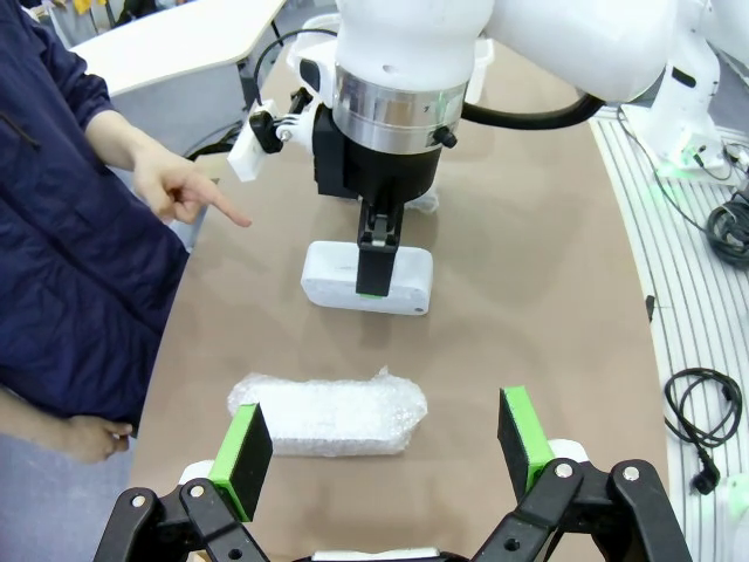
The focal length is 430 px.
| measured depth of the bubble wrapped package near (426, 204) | 0.529 m |
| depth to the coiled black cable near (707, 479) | 0.416 m |
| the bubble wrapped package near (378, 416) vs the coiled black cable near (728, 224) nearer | The bubble wrapped package |
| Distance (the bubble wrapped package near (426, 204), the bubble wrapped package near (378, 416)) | 0.289 m |
